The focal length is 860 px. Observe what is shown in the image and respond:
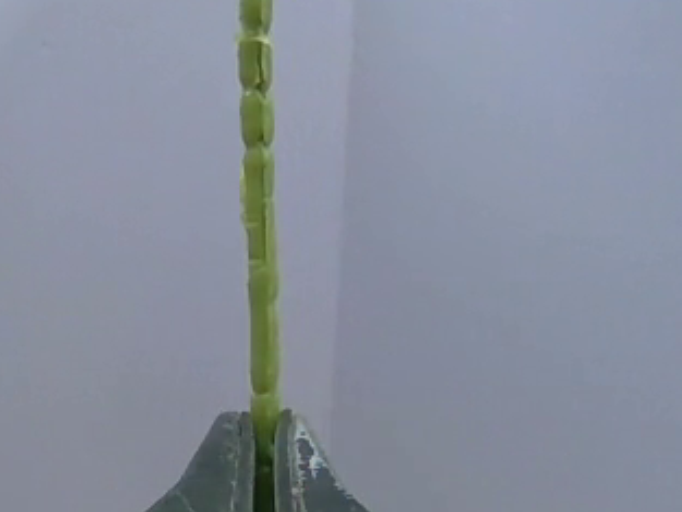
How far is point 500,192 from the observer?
0.683 metres

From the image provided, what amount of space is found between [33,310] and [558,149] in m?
0.401

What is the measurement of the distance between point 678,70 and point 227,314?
38.4cm

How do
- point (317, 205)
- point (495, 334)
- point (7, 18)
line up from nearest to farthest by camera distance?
point (7, 18)
point (495, 334)
point (317, 205)

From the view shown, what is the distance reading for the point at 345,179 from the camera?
2.640ft

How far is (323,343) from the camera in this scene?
80.3cm

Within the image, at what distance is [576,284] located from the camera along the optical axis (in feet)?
2.084

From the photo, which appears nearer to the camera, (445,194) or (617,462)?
(617,462)

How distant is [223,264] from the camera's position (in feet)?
2.345

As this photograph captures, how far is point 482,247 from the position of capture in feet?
2.279

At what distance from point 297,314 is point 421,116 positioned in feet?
0.670

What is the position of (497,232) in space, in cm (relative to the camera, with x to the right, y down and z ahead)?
(12.1, -1.8, 68.4)

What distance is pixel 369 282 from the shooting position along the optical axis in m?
0.785

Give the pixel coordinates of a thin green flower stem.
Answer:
[258,120]

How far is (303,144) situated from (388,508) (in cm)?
33.6

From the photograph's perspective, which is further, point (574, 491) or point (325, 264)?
point (325, 264)

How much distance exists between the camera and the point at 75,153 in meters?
0.623

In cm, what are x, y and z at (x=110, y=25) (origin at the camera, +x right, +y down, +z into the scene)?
(-17.1, -17.0, 63.6)
